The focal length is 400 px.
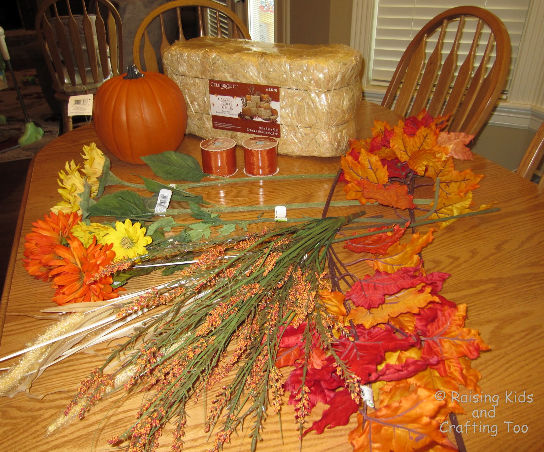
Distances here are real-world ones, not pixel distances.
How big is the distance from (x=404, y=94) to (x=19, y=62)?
18.7ft

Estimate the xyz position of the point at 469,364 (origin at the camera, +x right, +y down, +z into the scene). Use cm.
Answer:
(24, 17, 48)

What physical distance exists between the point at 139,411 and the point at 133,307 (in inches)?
4.6

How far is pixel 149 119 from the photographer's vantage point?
1.00 meters

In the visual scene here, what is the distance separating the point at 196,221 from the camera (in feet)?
2.77

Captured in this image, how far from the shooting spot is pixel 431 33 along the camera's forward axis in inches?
52.9

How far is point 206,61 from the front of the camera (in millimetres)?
1048

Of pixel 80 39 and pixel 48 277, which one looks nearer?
pixel 48 277

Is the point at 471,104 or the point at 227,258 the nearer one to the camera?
the point at 227,258

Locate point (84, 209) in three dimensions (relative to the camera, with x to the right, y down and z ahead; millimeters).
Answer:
(-356, -31, 755)

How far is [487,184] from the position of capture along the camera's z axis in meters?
0.94

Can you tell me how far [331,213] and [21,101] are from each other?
3408 millimetres

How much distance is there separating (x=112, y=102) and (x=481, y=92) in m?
1.00

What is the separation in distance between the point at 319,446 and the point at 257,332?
0.14 meters

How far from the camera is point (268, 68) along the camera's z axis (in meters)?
0.97

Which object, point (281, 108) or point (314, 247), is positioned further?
point (281, 108)

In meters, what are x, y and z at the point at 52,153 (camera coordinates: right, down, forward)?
(-0.63, -0.21, 1.15)

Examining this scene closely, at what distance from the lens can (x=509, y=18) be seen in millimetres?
1808

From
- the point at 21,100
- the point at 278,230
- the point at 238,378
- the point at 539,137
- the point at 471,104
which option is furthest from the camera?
the point at 21,100

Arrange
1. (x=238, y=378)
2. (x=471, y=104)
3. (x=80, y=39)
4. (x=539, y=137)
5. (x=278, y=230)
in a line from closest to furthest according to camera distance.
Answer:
(x=238, y=378), (x=278, y=230), (x=539, y=137), (x=471, y=104), (x=80, y=39)

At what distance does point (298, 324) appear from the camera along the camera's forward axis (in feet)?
1.53

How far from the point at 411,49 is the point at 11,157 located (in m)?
3.01

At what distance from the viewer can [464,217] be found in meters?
0.82
